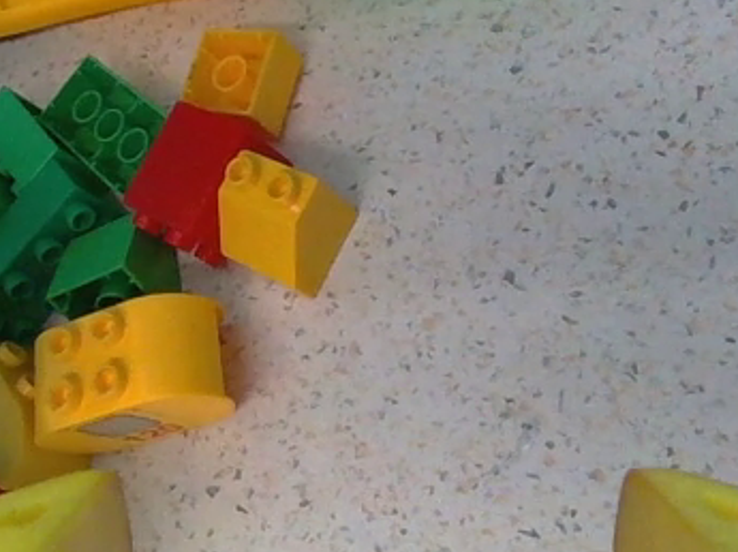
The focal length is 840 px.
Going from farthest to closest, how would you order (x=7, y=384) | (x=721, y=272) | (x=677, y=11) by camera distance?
(x=7, y=384), (x=677, y=11), (x=721, y=272)

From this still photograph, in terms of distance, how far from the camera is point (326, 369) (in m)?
0.256

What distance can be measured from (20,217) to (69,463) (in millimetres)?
84

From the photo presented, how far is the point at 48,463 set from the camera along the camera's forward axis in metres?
0.266

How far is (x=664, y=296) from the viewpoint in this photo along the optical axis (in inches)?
8.74

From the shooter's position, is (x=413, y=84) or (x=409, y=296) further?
(x=413, y=84)

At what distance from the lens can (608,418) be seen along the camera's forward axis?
219 mm

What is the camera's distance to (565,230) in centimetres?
23.8

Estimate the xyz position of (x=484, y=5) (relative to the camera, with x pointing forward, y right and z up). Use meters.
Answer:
(0.271, 0.038, 0.090)

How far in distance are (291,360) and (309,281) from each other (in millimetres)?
25

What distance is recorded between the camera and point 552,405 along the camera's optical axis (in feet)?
0.741

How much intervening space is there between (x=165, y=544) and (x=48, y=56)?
21.4 cm

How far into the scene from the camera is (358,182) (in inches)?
10.67

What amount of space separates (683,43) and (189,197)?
0.155 metres

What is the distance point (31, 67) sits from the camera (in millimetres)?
356

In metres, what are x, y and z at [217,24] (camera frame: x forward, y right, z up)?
(0.318, -0.059, 0.098)

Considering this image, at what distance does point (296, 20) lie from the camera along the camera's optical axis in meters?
0.302

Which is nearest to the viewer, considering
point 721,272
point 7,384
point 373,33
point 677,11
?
point 721,272

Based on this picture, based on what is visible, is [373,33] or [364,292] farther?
[373,33]

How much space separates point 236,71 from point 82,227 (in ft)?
0.246

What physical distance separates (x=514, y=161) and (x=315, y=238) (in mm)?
64

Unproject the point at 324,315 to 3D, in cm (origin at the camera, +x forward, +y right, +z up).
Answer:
(26.2, -1.4, -1.2)

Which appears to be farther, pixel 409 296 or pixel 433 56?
pixel 433 56
